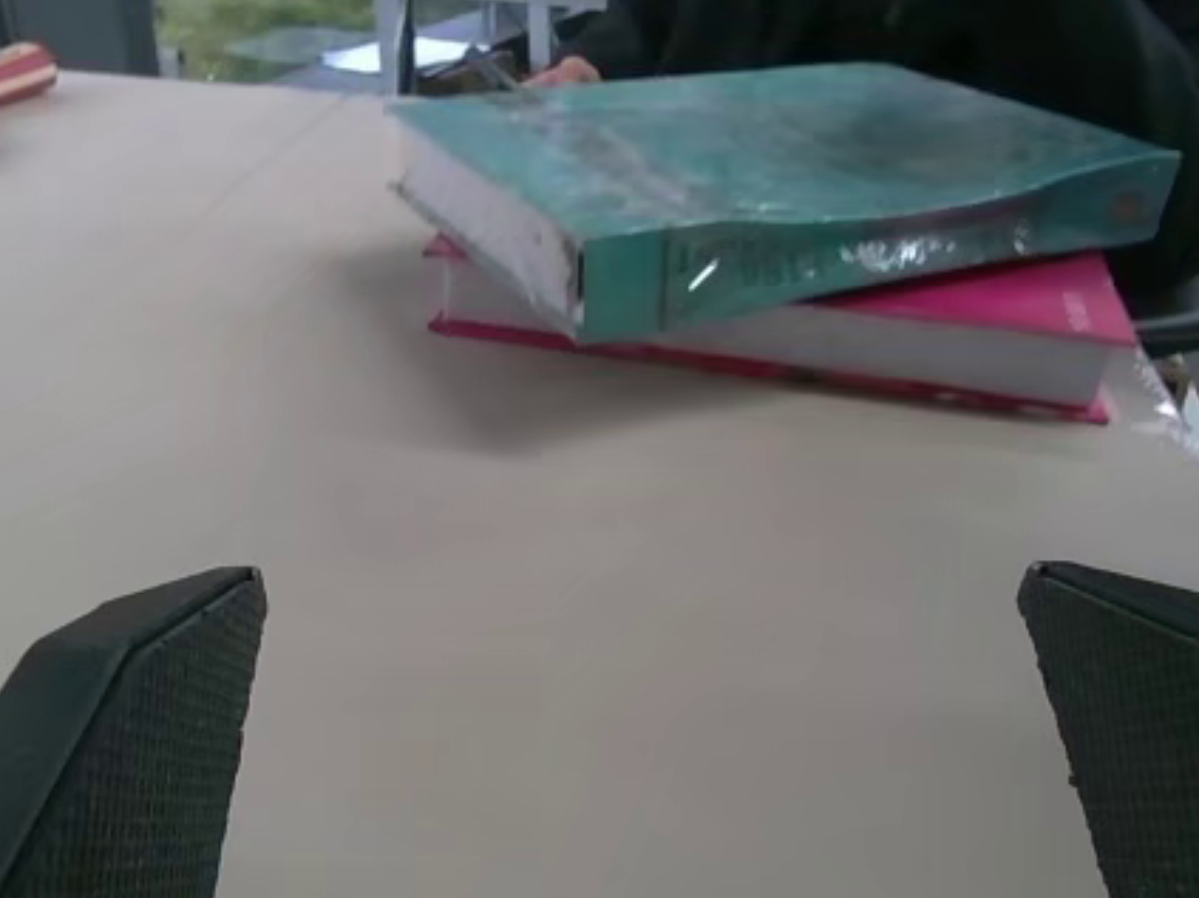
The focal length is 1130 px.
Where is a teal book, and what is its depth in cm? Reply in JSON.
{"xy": [664, 202], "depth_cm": 31.3}
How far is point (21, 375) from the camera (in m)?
0.339
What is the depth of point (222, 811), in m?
0.089
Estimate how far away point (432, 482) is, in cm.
29.6
